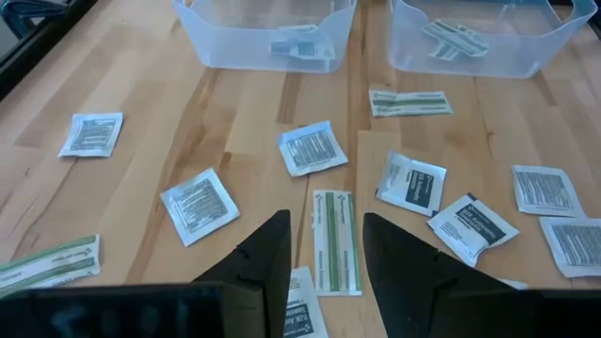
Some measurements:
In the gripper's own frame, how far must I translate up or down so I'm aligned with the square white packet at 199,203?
Down by 0.06 meters
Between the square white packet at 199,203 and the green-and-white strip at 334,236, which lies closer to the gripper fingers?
The green-and-white strip
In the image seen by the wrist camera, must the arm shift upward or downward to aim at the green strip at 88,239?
Down
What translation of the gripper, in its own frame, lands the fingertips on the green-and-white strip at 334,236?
Right by 0.02 meters; down by 0.08 meters; forward by 0.12 meters
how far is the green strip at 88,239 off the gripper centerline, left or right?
Left by 0.19 meters
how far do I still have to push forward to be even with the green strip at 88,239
0.12 meters
